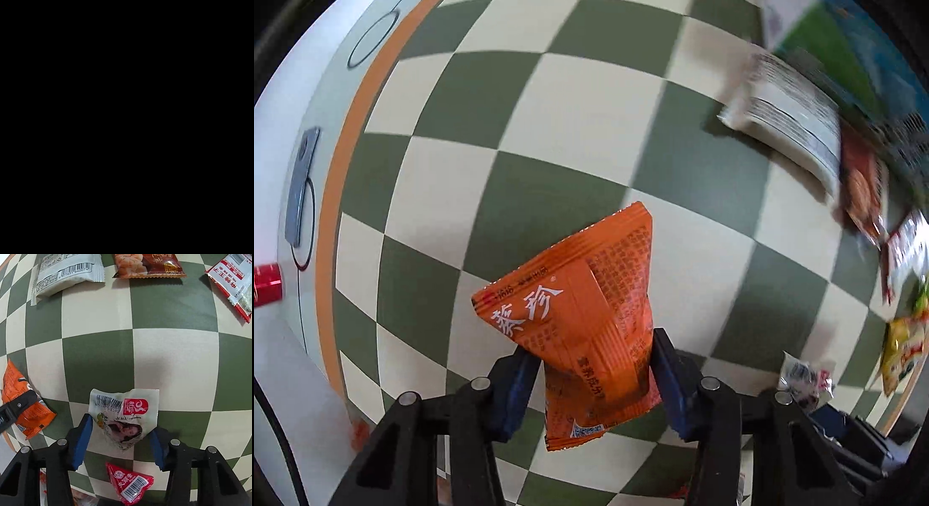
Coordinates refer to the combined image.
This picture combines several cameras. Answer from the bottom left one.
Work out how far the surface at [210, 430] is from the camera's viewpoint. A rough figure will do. 4 in
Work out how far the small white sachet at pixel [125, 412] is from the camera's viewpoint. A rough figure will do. 4 in
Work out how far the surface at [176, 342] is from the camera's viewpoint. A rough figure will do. 4 in
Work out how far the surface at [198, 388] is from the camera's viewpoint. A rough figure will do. 4 in
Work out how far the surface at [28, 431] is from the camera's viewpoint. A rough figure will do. 5 in
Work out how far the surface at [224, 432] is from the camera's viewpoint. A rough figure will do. 4 in
